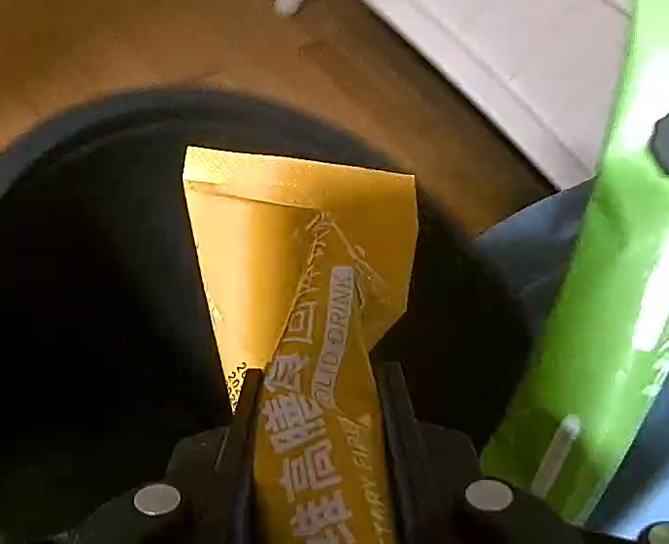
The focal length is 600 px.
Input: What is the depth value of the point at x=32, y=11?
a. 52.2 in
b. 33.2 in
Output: b.
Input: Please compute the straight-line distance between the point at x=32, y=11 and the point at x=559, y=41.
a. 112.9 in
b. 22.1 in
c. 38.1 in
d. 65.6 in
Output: c.
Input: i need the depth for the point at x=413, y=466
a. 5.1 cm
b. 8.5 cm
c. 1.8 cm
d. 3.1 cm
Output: b.
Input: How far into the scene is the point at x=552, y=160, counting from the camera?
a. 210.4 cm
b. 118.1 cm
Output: b.
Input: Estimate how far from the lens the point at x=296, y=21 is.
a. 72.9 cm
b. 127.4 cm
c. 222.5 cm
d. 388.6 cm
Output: b.
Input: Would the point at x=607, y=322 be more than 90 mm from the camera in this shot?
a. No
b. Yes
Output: b.
